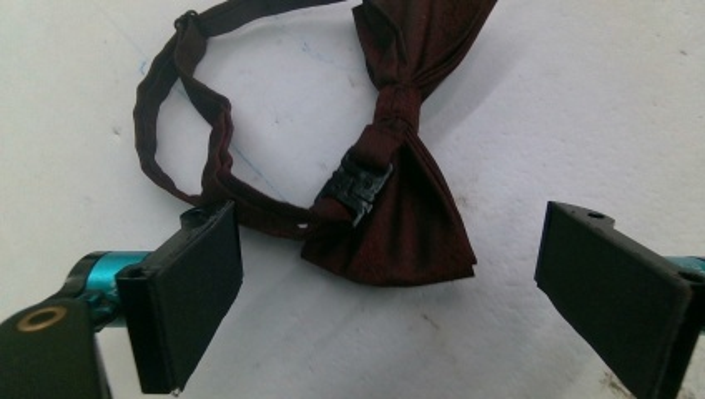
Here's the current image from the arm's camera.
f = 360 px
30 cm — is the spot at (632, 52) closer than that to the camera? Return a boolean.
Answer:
true
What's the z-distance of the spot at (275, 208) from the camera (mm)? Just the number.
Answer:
120
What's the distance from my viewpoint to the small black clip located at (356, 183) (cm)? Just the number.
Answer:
11.6
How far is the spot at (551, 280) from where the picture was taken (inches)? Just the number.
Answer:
3.6
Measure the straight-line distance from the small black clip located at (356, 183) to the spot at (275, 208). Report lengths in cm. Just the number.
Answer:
2.8
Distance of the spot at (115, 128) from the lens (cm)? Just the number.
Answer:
16.2
